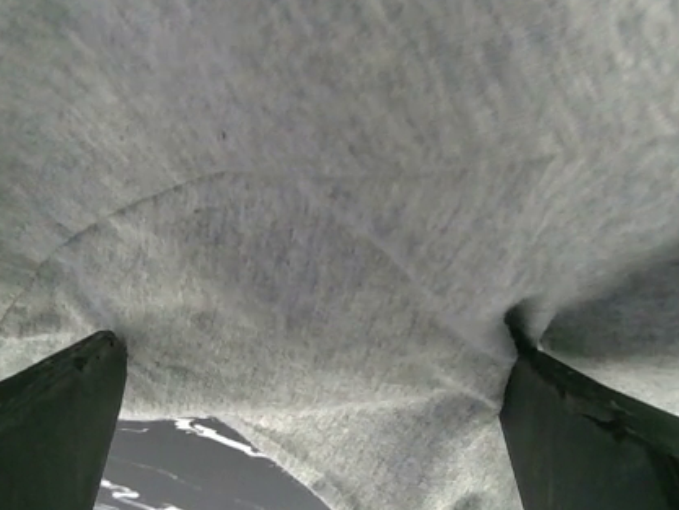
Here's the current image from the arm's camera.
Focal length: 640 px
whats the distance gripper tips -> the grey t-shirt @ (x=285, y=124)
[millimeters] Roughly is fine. roughly 68mm
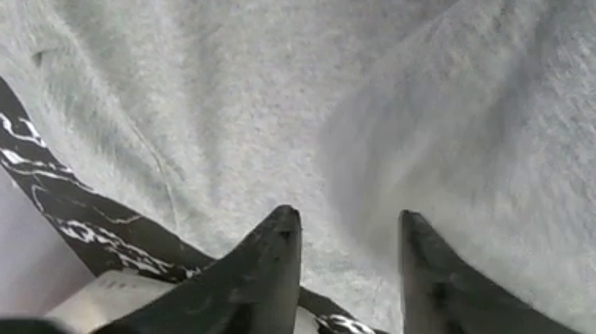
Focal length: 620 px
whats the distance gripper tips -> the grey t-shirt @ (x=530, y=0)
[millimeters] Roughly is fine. roughly 74mm
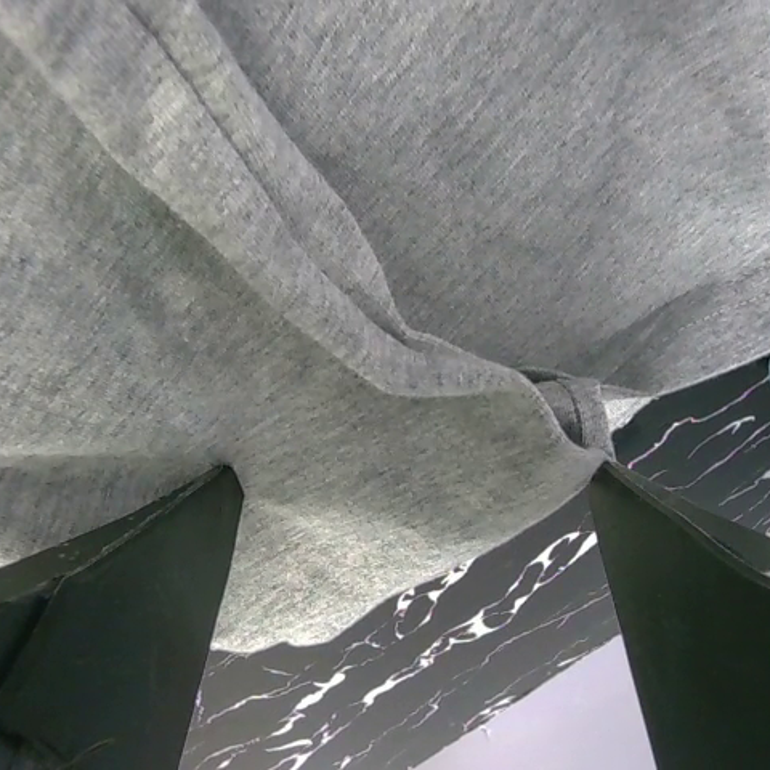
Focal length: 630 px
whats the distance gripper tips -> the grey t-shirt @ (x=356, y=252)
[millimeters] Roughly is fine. roughly 58mm
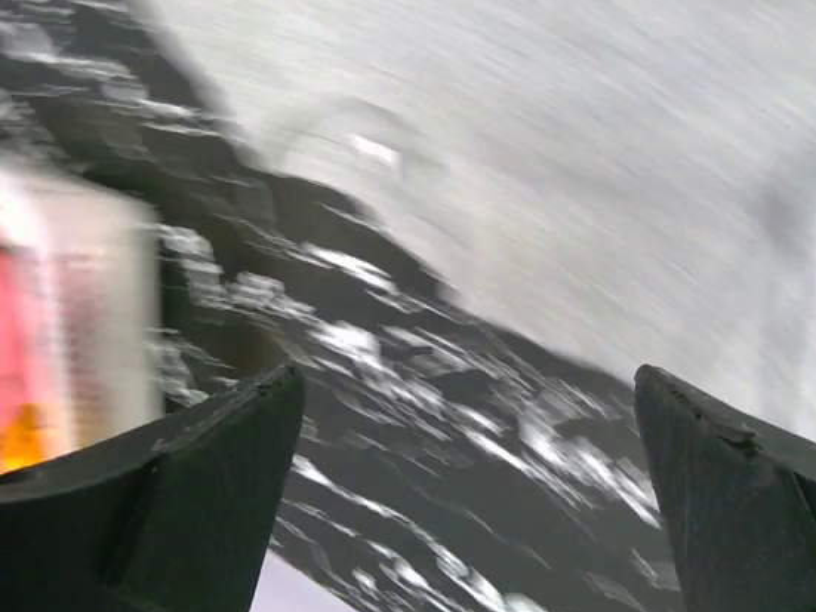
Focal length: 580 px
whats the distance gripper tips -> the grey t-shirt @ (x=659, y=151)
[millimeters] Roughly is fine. roughly 172mm
